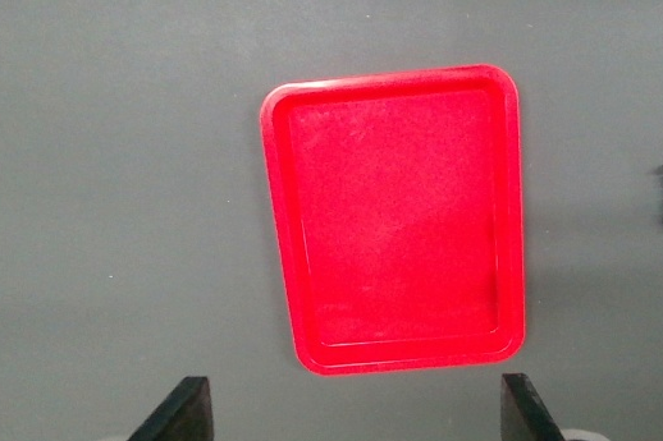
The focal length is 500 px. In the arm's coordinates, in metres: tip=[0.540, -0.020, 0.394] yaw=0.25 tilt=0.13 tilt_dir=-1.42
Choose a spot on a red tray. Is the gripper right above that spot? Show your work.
Red tray: pixel (394, 175)
Going straight down, the gripper lands at: (384, 199)
Gap right in the picture ≈ 0.012 m
Gap up in the picture ≈ 0.027 m
Picture right, in the arm's axes = (cos(yaw), sin(yaw)) = (cos(0.25), sin(0.25)) = (0.969, 0.247)
Picture up, in the arm's axes = (-sin(yaw), cos(yaw)) = (-0.247, 0.969)
Move = gap right · picture right + gap up · picture up = 0.012 · (0.969, 0.247) + 0.027 · (-0.247, 0.969) = (0.005, 0.029) m
Goal = tip + move = (0.540, -0.020) + (0.005, 0.029) = (0.545, 0.009) m
Length of the move = √(0.005² + 0.029²) = 0.029 m
Lined up (within 0.02 m)? 0.029 ≥ 0.02, so no
